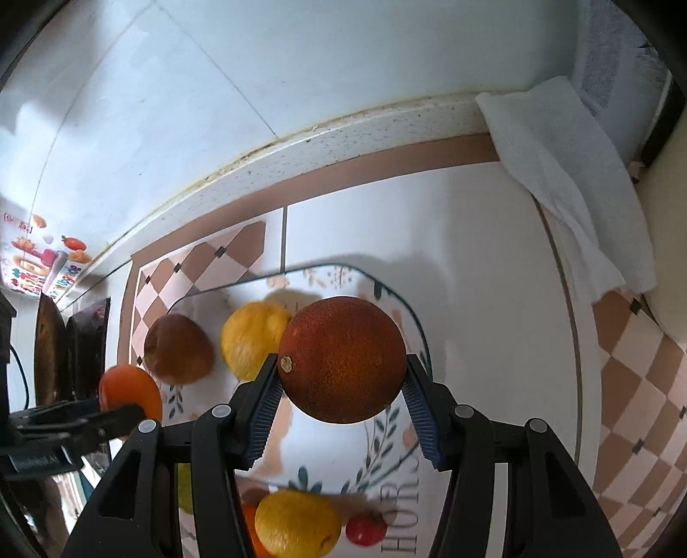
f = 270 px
Q1. If this camera image were flipped horizontally twice, which side of the reddish-brown fruit at (342, 351) would the darker orange fruit at (125, 384) be on: right or left?
A1. Left

Q2. In image coordinates where x increases rightward, what sign, negative or positive, does the horizontal displacement from the reddish-brown fruit at (342, 351) to the darker orange fruit at (125, 384) have?
A2. Negative

